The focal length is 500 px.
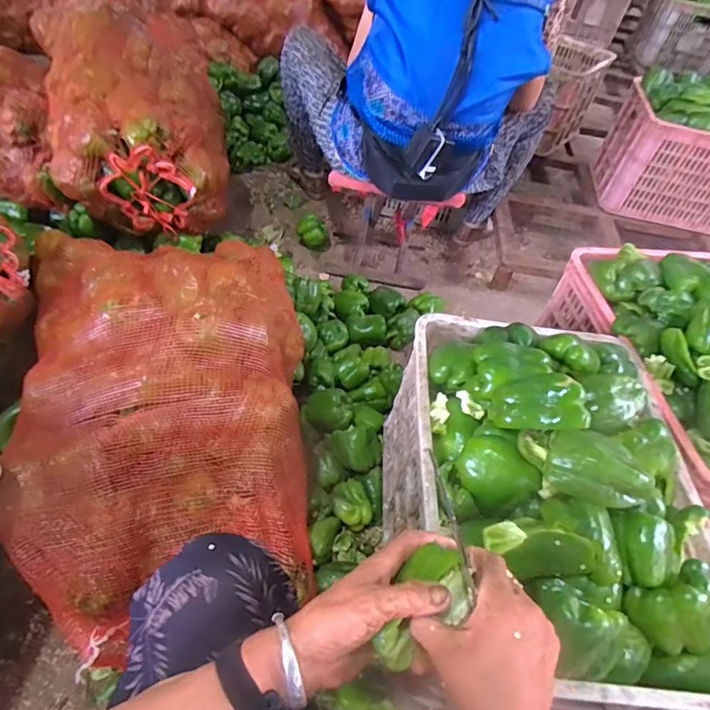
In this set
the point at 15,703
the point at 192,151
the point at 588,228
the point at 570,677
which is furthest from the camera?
the point at 588,228

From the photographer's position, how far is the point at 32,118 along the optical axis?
1.25 m

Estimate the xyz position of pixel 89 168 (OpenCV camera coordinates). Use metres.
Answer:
(-0.574, -0.398, 1.067)

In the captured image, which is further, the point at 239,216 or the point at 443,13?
the point at 239,216

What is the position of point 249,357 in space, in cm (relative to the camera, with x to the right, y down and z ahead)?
(-16.7, 0.7, 77.7)

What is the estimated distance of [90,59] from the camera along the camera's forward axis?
3.803 ft

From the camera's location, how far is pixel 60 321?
874 millimetres

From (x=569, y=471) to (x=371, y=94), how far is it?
0.82 m

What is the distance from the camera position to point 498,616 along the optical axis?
1.074ft

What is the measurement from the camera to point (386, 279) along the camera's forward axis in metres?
1.45

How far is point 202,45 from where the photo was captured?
185.4 cm

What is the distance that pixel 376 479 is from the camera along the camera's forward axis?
0.93 meters

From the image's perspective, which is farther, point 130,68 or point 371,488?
point 130,68

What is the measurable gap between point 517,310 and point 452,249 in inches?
11.43

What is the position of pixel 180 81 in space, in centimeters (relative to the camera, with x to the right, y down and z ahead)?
(-41.2, -63.5, 118.5)

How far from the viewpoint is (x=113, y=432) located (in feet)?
2.31

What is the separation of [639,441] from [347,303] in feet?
2.69

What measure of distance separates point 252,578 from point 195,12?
6.724ft

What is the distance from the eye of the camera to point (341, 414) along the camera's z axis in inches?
37.51

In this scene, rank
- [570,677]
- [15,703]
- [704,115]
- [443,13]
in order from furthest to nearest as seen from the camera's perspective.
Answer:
1. [704,115]
2. [443,13]
3. [15,703]
4. [570,677]

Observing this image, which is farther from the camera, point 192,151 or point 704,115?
point 704,115

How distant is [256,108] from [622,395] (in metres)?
1.75

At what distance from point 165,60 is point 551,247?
121.2 cm
